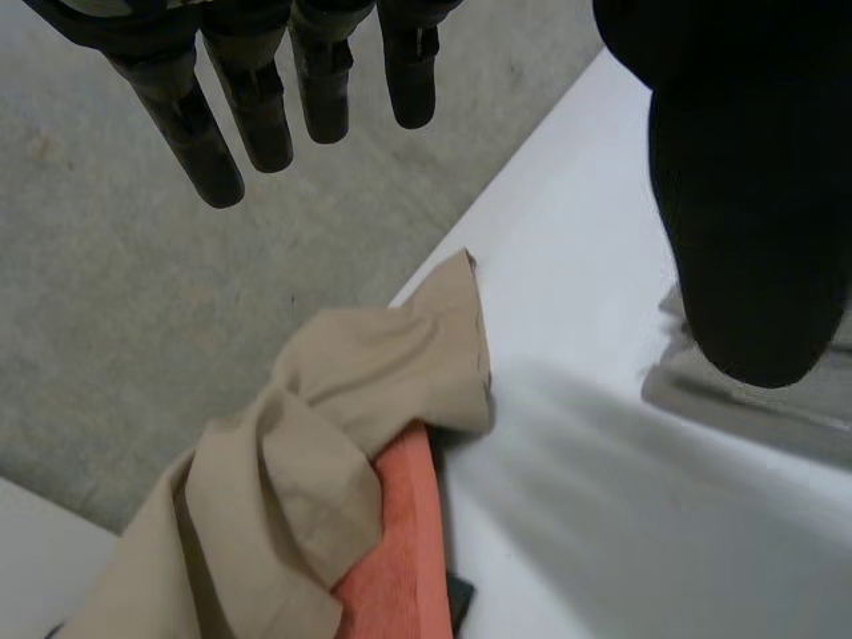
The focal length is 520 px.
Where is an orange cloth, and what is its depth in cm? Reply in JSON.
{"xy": [398, 533], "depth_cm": 29.1}
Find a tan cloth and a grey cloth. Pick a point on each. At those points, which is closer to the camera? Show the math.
Tan cloth: pixel (334, 451), depth ≈ 29.9 cm
Grey cloth: pixel (746, 398), depth ≈ 22.6 cm
Depths: 22.6 < 29.9
Answer: grey cloth
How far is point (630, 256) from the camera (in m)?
0.348
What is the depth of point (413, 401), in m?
0.328
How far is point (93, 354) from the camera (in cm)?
60.0
